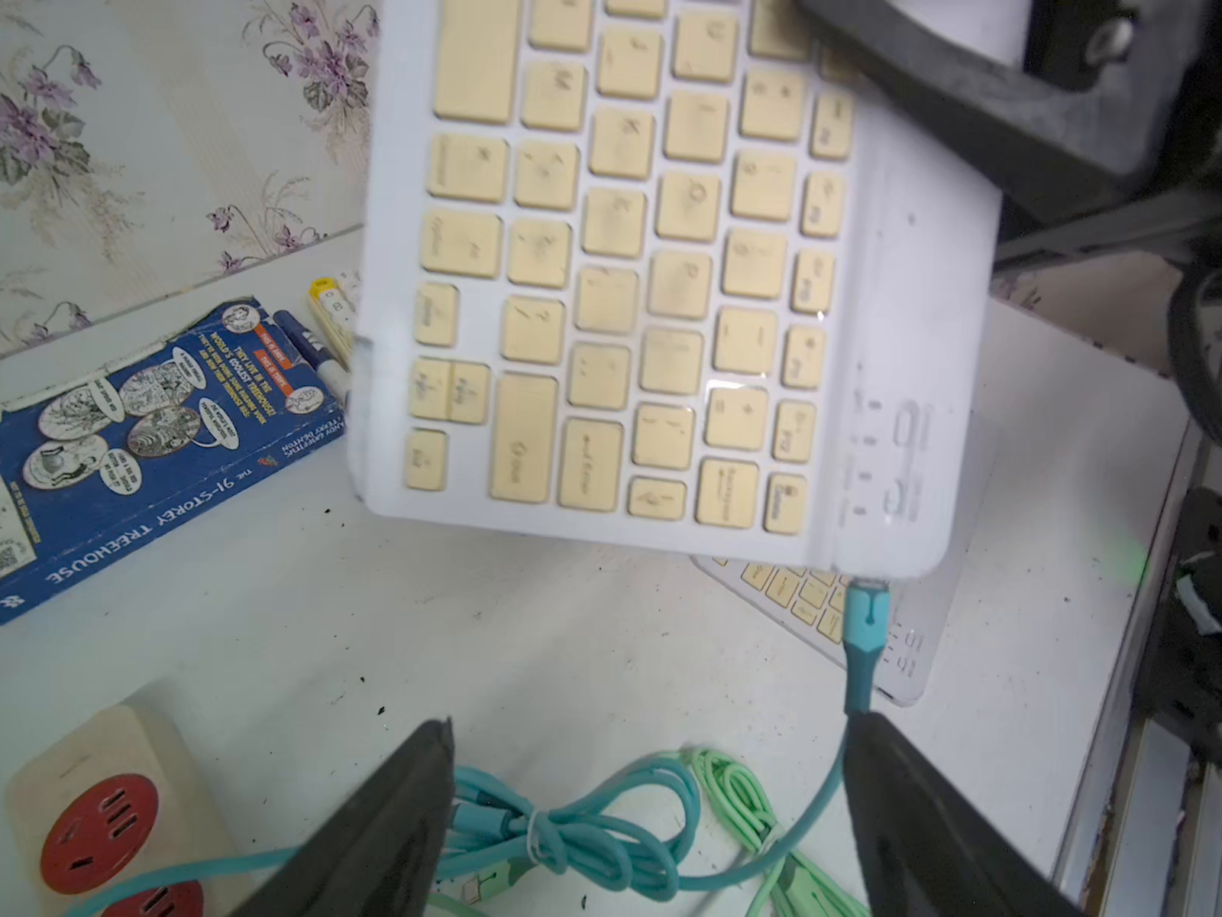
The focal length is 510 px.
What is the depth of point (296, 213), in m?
0.529
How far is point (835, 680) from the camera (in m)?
0.284
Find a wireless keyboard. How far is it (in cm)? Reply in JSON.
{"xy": [676, 262], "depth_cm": 12.1}
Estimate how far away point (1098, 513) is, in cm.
36.5
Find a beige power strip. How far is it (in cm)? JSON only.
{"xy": [111, 807], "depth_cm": 20.7}
